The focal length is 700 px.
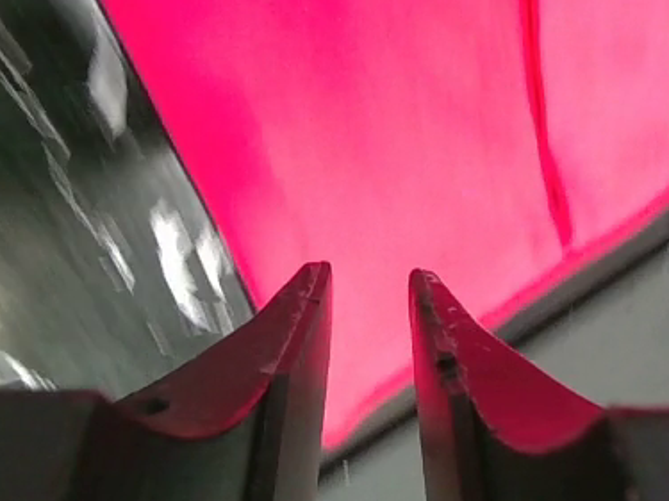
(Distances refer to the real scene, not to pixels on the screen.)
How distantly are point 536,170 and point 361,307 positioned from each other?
7.7cm

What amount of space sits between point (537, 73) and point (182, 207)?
122 millimetres

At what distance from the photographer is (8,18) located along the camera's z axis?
0.501 feet

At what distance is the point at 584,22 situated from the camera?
22.2 centimetres

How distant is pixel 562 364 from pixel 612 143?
0.102 meters

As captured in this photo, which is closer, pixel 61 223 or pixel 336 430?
pixel 61 223

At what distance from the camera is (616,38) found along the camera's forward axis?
0.759 feet

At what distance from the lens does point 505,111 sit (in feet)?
0.721

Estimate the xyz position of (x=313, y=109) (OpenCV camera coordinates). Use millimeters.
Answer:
(-6, -39, 191)

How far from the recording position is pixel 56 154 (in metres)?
0.170

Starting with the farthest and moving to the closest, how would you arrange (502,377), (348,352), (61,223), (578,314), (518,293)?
(578,314)
(518,293)
(348,352)
(61,223)
(502,377)

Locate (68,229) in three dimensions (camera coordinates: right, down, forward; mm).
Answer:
(-67, -6, 180)

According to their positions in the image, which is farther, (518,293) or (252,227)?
(518,293)

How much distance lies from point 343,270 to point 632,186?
0.126m

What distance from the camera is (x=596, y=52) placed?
22.9 centimetres

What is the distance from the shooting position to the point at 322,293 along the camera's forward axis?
5.08 inches

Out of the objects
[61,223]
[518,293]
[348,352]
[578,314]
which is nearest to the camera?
[61,223]

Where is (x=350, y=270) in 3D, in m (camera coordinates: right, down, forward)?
(0.005, 0.006, 0.223)

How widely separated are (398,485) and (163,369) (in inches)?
4.74

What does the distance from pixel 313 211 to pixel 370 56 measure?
0.048 metres

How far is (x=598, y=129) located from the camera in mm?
244

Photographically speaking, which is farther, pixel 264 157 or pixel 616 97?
pixel 616 97

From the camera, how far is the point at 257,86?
182 millimetres
